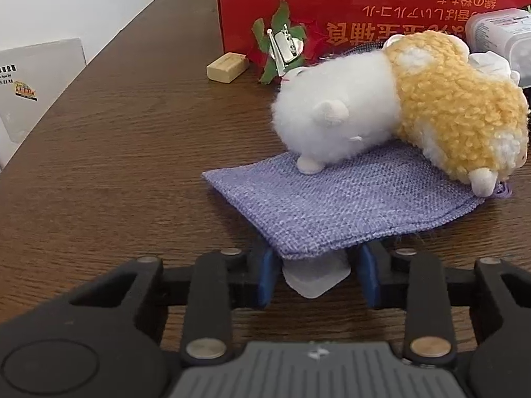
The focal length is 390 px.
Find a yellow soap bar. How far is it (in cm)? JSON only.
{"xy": [230, 65], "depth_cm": 29.5}
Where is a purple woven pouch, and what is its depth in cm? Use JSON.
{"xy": [387, 191], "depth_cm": 17.7}
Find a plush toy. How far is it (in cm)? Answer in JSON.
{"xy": [418, 91], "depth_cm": 19.0}
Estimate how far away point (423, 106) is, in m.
0.187
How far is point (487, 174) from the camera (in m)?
0.166
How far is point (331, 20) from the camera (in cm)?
31.0
